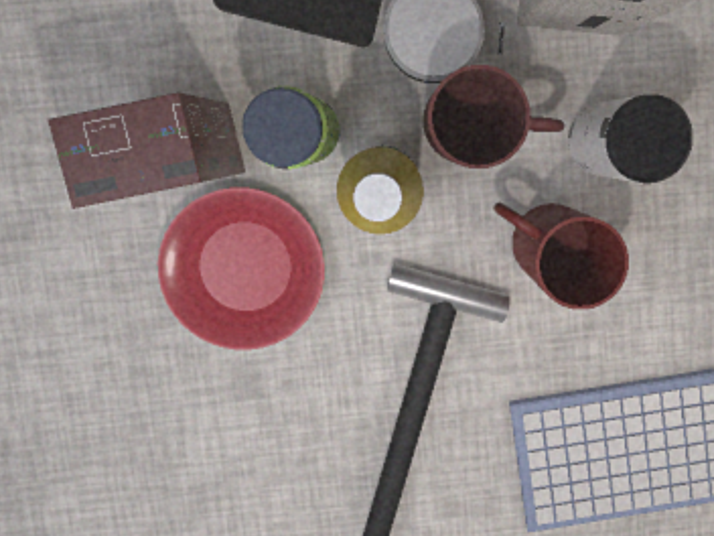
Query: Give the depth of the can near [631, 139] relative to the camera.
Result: 48.0 centimeters
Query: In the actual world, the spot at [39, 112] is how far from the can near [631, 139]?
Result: 50.2 centimeters
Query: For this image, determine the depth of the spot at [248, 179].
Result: 62.6 centimeters
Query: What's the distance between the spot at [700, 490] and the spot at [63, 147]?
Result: 62.4 centimeters
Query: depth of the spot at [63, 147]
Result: 48.7 centimeters
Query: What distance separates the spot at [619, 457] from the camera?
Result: 63.6 centimeters
